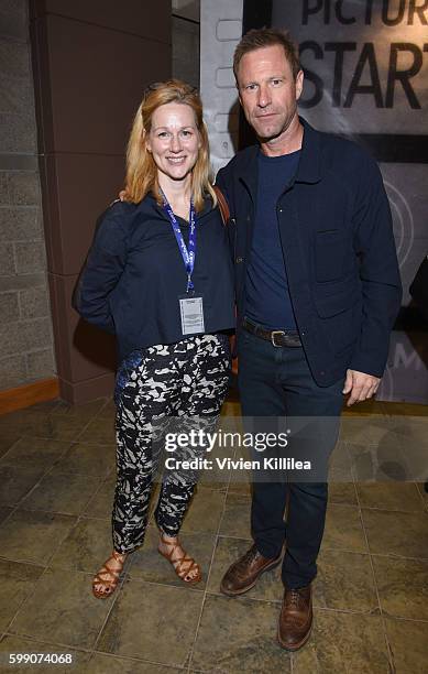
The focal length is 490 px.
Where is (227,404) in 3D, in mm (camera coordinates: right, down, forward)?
(105, 540, 3891)

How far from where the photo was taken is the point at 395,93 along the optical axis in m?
3.12

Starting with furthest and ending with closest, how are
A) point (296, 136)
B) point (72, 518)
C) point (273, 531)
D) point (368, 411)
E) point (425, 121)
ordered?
point (368, 411), point (425, 121), point (72, 518), point (273, 531), point (296, 136)

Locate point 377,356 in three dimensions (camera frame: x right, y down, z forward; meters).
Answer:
(0.59, 0.07, 1.74)

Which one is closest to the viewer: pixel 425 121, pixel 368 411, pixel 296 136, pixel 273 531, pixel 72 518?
pixel 296 136

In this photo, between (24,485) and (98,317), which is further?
(24,485)

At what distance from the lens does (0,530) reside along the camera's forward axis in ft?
8.23

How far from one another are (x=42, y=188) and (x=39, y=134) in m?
0.37

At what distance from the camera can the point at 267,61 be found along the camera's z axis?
164 centimetres

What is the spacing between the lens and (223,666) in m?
1.81

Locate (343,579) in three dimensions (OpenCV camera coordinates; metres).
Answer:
(0.59, 1.11, 2.22)

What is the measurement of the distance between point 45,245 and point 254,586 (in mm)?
2783

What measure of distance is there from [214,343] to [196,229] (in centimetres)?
43

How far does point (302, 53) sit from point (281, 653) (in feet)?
10.9

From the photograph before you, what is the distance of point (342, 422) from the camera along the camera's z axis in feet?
12.0

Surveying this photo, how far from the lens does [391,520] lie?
8.63 feet

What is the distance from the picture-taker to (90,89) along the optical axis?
3.38m

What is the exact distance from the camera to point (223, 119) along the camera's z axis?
309cm

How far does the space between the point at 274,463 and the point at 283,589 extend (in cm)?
63

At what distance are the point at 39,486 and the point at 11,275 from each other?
5.20 feet

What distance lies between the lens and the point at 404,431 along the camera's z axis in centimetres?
355

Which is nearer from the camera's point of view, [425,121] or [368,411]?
[425,121]

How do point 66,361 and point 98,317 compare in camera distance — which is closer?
point 98,317
